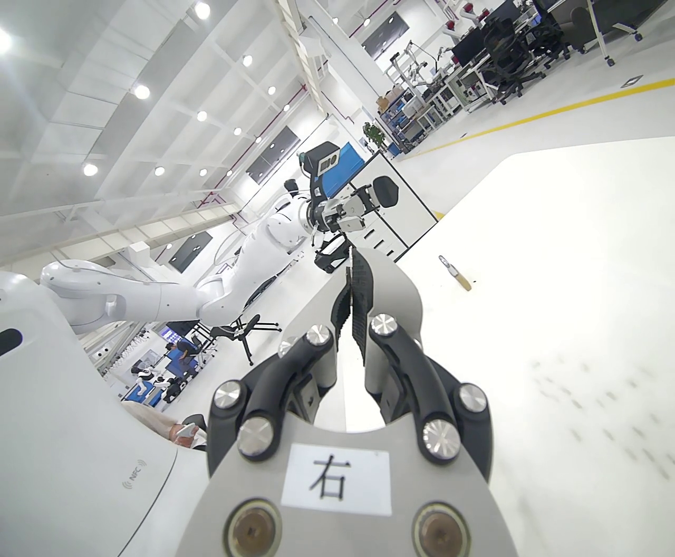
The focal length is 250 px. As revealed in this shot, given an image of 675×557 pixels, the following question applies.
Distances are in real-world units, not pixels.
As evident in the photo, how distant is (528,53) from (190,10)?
486.3 centimetres

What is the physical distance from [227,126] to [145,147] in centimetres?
200.1

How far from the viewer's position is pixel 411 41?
5.744 meters

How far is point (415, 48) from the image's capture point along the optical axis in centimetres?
589.6

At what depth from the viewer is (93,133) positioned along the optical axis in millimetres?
3012

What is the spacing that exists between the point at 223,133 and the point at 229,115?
1.559 feet

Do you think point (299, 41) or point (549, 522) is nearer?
point (549, 522)

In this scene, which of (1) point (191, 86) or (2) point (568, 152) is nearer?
(2) point (568, 152)

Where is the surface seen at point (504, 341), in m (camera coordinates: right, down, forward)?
(0.181, 0.086, 0.280)

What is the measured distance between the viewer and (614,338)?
0.198 m

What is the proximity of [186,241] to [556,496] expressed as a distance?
7240 millimetres

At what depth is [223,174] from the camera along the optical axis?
21.254 feet

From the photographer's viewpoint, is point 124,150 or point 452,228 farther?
point 124,150

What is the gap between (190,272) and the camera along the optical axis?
6.140 m

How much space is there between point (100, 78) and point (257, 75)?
10.236ft

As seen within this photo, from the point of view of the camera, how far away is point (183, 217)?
597.8 cm

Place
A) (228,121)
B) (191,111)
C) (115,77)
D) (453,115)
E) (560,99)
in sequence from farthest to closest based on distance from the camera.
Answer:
(453,115)
(228,121)
(191,111)
(115,77)
(560,99)

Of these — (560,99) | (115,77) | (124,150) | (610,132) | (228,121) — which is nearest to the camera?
(610,132)

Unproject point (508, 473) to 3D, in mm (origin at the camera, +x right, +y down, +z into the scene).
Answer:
(134, 172, 193)

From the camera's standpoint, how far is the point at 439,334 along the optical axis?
369mm

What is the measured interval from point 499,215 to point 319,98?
7.095m

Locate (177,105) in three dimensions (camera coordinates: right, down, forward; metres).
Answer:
(-2.793, -2.678, 3.920)

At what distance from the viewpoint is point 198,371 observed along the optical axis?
5130 millimetres
